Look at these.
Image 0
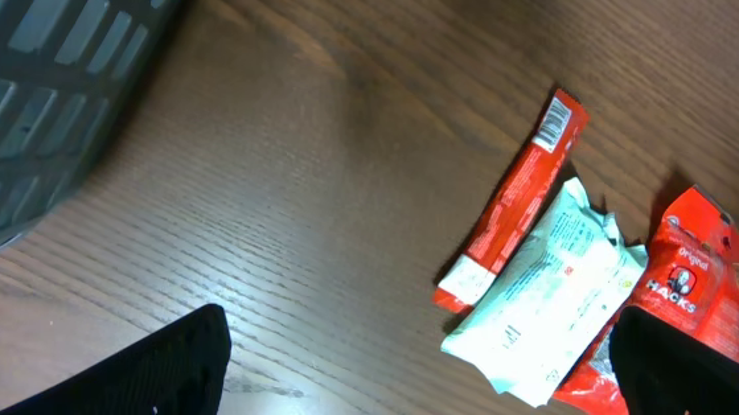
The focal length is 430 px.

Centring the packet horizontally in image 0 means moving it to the left.
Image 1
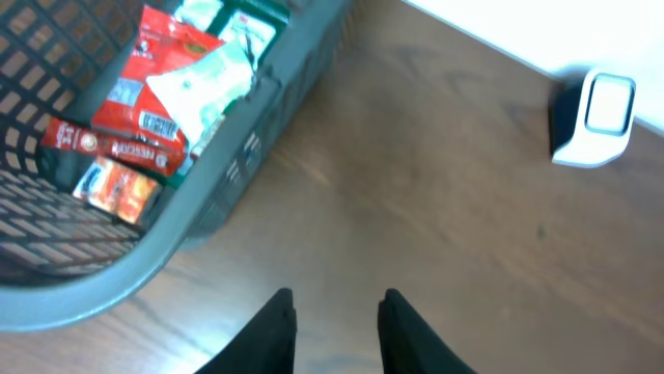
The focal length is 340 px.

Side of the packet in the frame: left.
